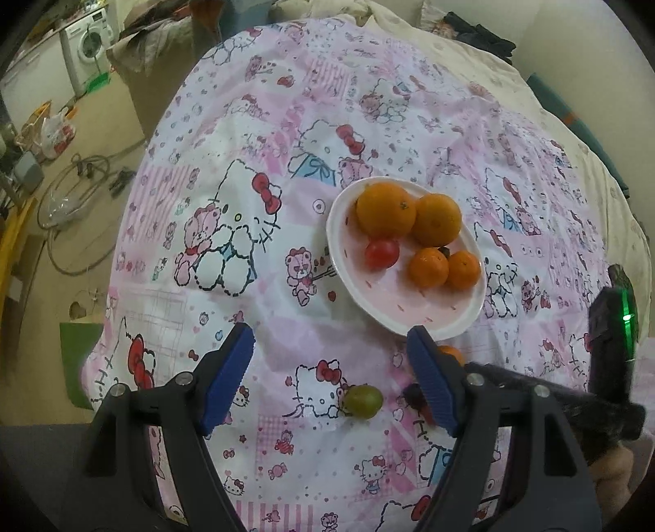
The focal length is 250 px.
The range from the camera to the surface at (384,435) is 18.3 cm.
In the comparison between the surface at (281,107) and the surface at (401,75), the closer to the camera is the surface at (281,107).
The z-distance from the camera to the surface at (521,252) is 30.8 cm.
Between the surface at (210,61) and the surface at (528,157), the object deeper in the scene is the surface at (528,157).
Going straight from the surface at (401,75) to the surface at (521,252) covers 44.6 cm.
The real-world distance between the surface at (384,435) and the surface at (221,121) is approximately 39.6 cm.
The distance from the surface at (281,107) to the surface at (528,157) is 58.0 cm.
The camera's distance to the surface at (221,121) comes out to 27.0 cm.
